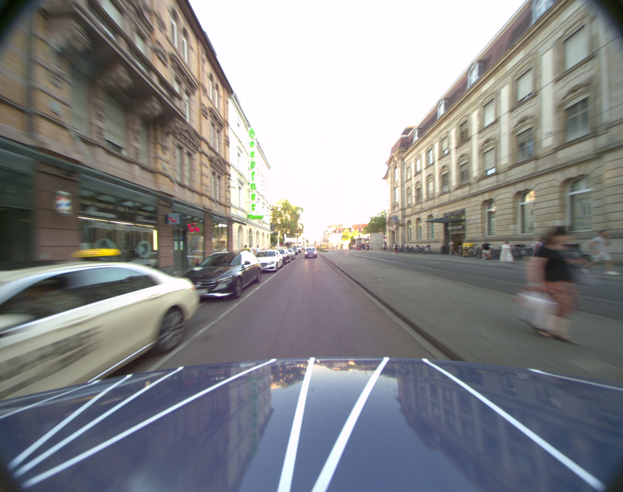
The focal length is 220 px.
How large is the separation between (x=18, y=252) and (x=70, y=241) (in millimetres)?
1007

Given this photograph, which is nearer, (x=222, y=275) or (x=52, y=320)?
(x=52, y=320)

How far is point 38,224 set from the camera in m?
5.62

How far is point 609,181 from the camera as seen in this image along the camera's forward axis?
38.7 feet

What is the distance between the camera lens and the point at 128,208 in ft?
27.8

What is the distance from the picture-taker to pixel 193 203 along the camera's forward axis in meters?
13.2

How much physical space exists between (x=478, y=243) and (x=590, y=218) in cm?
799

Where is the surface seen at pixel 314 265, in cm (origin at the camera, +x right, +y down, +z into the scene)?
(17, 144, 1819)

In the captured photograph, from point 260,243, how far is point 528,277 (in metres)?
29.9

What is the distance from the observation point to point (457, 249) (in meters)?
29.8

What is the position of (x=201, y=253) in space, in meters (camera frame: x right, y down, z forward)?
(-7.29, 0.34, 14.33)

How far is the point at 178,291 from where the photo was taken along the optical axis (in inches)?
155

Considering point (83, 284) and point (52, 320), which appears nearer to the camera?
point (52, 320)

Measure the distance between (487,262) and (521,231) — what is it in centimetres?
602

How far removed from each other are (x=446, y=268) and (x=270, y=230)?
29670 millimetres

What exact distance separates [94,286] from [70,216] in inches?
238

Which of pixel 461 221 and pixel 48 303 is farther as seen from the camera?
pixel 461 221

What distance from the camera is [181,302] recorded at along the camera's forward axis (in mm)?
3782

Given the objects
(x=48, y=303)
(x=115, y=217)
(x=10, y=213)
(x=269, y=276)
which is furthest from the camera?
(x=269, y=276)

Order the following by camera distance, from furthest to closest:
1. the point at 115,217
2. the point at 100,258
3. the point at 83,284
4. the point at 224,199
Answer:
the point at 224,199, the point at 115,217, the point at 100,258, the point at 83,284

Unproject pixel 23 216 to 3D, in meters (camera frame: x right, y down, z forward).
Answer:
(-7.16, -0.80, 5.42)

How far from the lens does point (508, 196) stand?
18619mm

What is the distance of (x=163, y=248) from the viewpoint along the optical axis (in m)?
10.3
